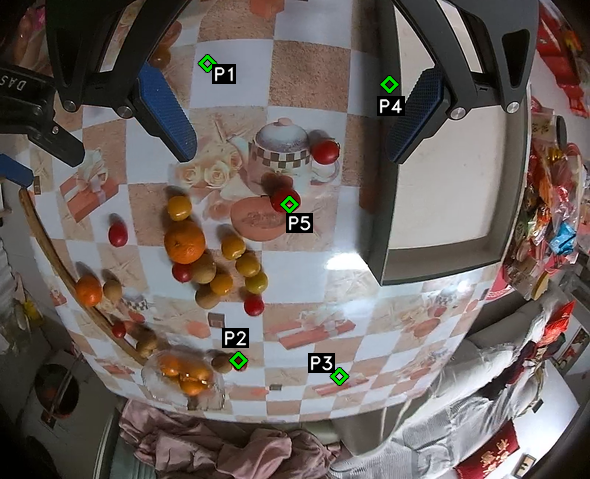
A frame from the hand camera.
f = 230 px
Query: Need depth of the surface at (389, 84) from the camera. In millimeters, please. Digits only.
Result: 147
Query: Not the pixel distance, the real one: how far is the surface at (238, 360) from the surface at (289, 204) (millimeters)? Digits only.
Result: 222
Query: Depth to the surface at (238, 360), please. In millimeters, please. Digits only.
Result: 258
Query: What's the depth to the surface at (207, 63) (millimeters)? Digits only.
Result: 142
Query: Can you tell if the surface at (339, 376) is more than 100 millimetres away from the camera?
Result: Yes
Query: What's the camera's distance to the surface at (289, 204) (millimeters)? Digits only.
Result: 177
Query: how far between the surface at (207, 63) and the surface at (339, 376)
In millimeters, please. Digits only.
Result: 438
